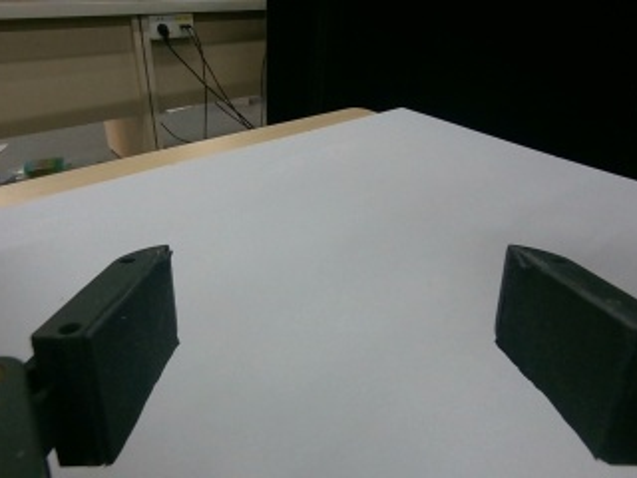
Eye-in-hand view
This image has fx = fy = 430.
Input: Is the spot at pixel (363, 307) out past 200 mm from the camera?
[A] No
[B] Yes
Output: B
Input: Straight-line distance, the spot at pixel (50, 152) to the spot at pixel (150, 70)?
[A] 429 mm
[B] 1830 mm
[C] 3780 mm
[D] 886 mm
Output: D
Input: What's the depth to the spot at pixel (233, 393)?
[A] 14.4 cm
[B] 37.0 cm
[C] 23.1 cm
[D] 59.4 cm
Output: C
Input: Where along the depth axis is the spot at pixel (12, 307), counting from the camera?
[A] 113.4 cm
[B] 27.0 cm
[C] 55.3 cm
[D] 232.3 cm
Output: B
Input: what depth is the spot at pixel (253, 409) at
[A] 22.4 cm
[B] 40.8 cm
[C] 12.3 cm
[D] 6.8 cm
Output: A
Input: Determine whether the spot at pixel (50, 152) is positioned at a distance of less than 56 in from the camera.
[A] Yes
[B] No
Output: B
